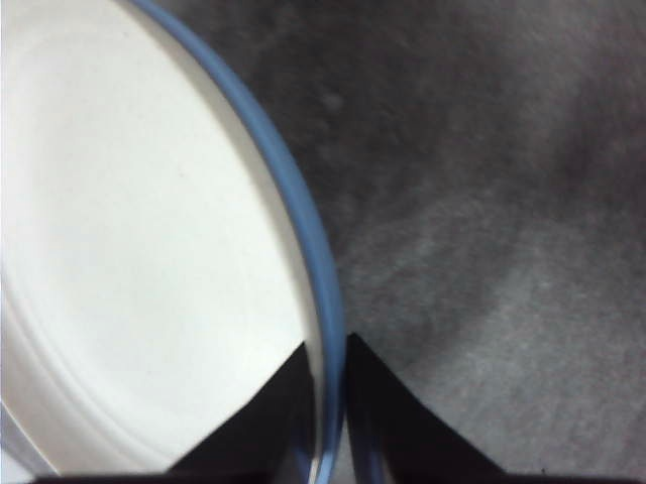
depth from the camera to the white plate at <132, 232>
about 6.3 inches
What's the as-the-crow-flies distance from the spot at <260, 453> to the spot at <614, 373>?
about 5.1 inches
